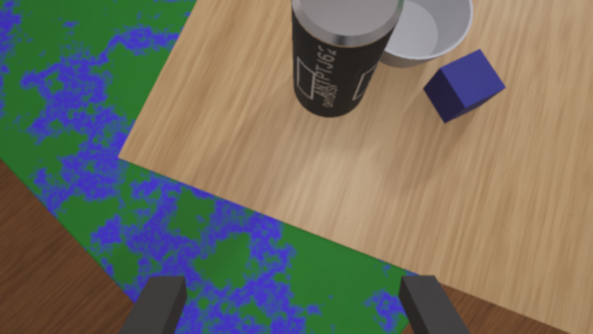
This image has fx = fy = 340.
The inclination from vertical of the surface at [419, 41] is 90°.
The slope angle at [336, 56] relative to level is 90°.
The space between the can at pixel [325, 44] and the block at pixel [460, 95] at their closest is 5.4 cm.
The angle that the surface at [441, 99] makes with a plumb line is 0°.
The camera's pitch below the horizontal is 78°.
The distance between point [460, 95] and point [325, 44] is 13.8 cm.
